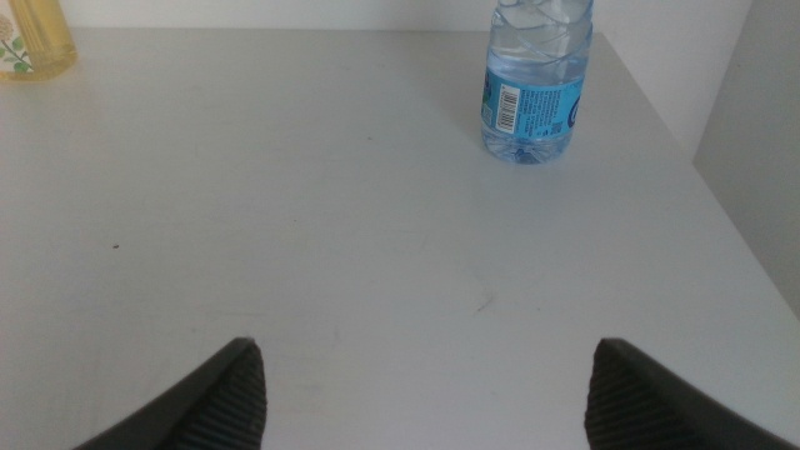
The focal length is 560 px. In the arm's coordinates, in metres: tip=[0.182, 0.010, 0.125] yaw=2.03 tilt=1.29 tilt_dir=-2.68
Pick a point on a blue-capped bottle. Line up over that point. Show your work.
Blue-capped bottle: at (540, 41)
Where the gripper would land: below the picture
Gap right in the picture ≈ 0.076 m
Gap up in the picture ≈ 0.267 m
Picture right, in the arm's axes = (cos(yaw), sin(yaw)) = (cos(2.03), sin(2.03)) = (-0.443, 0.896)
Picture up, in the arm's axes = (-sin(yaw), cos(yaw)) = (-0.896, -0.443)
Move = gap right × picture right + gap up × picture up = 0.076 × (-0.443, 0.896) + 0.267 × (-0.896, -0.443) = (-0.273, -0.050) m
New position = tip + move = (0.182, 0.010) + (-0.273, -0.050) = (-0.091, -0.040) m
Distance to move = √((-0.273)² + (-0.050)²) = 0.278 m
Lined up before moving (within 0.02 m)? 0.278 ≥ 0.02, so no
